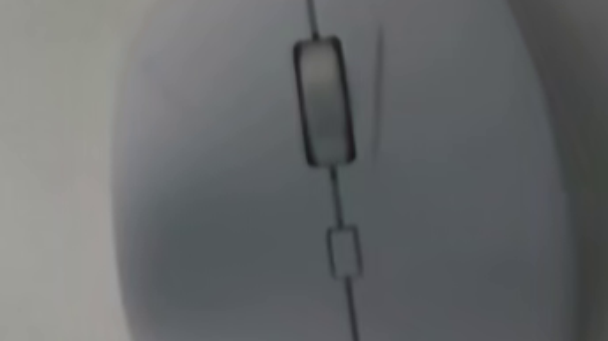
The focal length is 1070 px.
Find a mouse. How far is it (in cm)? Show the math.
Location: (343, 235)
Opposite edges: (114, 200), (568, 200)
Size in the image = 568 - 114 = 454 px
True size ≈ 6.0 cm
Depth = focal length × true size / size in the image = 1070 × 6.0 / 454 = 14.1 cm
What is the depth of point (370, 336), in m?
0.134
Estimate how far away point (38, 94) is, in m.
0.161
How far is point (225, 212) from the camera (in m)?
0.137
